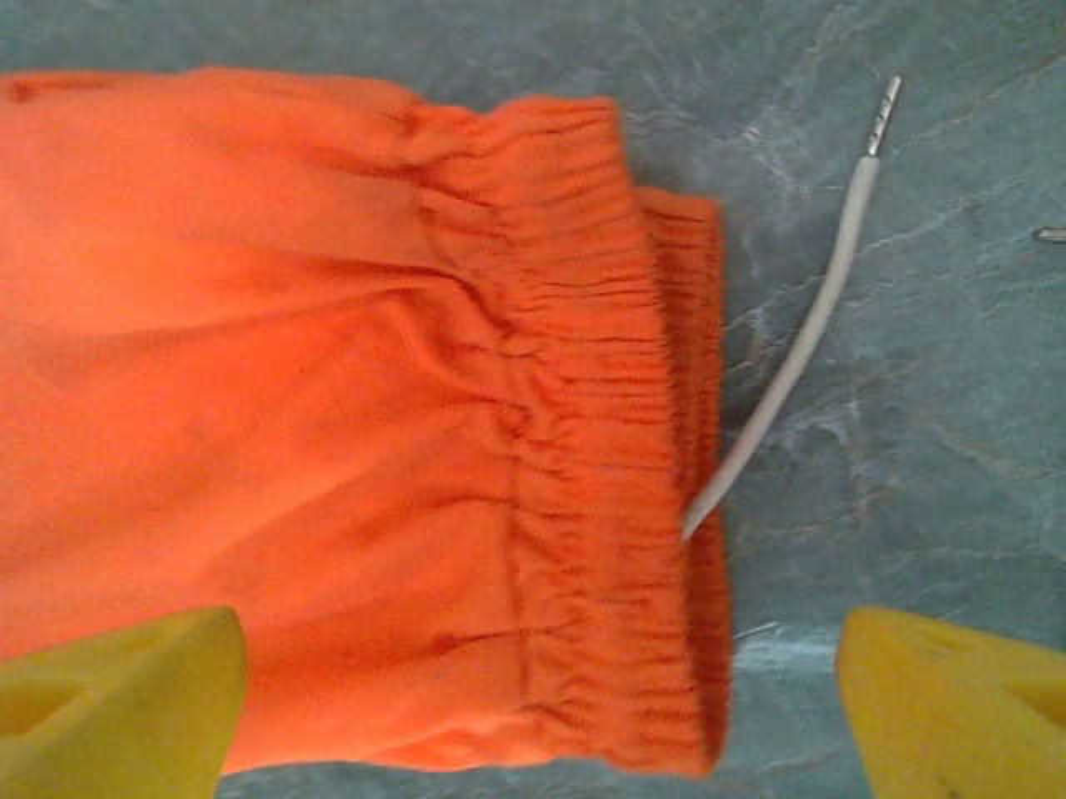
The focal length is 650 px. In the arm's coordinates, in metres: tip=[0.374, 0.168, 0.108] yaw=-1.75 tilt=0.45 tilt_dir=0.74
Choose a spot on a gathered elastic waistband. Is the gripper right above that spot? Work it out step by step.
Gathered elastic waistband: at (583, 501)
Where the gripper would land: (632, 506)
Error right in the image ≈ -0.011 m
Error up in the image ≈ 0.000 m
Image right, in the arm's axes = (cos(yaw), sin(yaw)) = (cos(-1.75), sin(-1.75)) = (-0.178, -0.984)
Image up, in the arm's axes = (-sin(yaw), cos(yaw)) = (0.984, -0.178)
Move = error right × image right + error up × image up = -0.011 × (-0.178, -0.984) + 0.000 × (0.984, -0.178) = (0.002, 0.011) m
Goal = tip + move = (0.374, 0.168) + (0.002, 0.011) = (0.376, 0.179) m
Distance to move = √(0.002² + 0.011²) = 0.011 m
Lined up (within 0.02 m)? 0.011 < 0.02, so yes
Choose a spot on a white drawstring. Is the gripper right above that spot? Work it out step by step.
White drawstring: at (810, 337)
Where the gripper would land: (632, 506)
Error right in the image ≈ 0.036 m
Error up in the image ≈ 0.035 m
Image right, in the arm's axes = (cos(yaw), sin(yaw)) = (cos(-1.75), sin(-1.75)) = (-0.178, -0.984)
Image up, in the arm's axes = (-sin(yaw), cos(yaw)) = (0.984, -0.178)
Move = error right × image right + error up × image up = 0.036 × (-0.178, -0.984) + 0.035 × (0.984, -0.178) = (0.028, -0.042) m
Goal = tip + move = (0.374, 0.168) + (0.028, -0.042) = (0.402, 0.126) m
Distance to move = √(0.028² + (-0.042)²) = 0.050 m
Lined up (within 0.02 m)? 0.050 ≥ 0.02, so no
